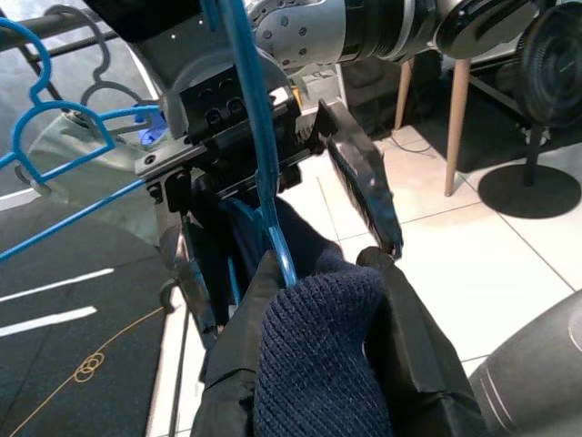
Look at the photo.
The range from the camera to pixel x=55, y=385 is 101.0 cm.
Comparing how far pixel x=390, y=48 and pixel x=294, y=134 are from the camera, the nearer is pixel x=294, y=134.
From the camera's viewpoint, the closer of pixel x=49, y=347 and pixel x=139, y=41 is pixel x=139, y=41.
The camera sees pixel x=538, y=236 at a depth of 107.4 cm.
